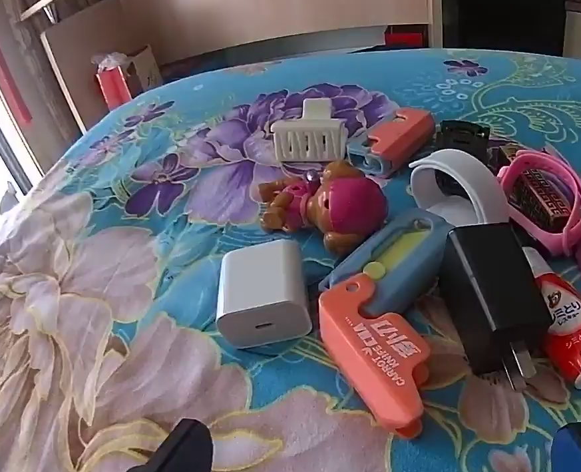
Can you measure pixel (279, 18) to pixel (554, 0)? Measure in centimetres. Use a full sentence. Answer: distance from pixel (279, 18) to pixel (554, 0) is roughly 95.2 centimetres
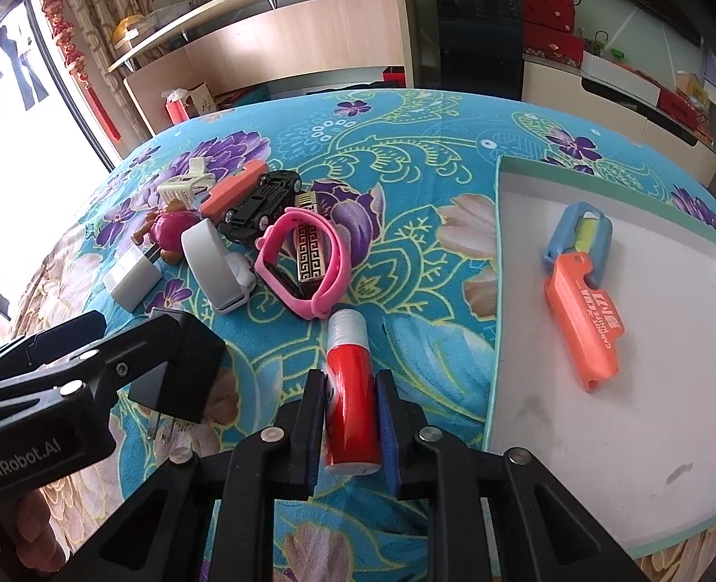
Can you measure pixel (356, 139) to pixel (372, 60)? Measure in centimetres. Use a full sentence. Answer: distance from pixel (356, 139) to pixel (372, 60) is roughly 121.8 centimetres
